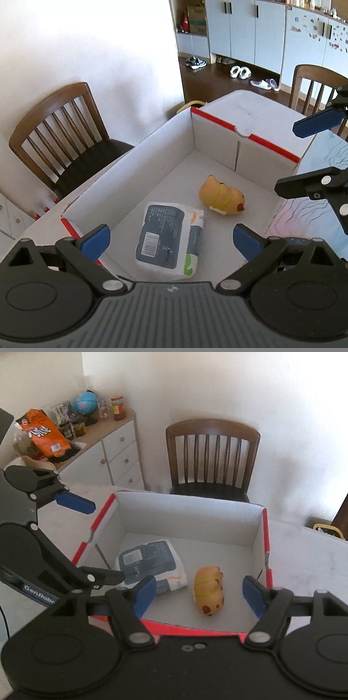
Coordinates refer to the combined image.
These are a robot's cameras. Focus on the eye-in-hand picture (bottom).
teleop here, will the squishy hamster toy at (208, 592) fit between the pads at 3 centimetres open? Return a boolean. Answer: false
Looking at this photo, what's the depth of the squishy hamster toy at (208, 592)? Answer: about 29.8 centimetres
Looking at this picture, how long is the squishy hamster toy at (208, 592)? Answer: about 7.9 centimetres
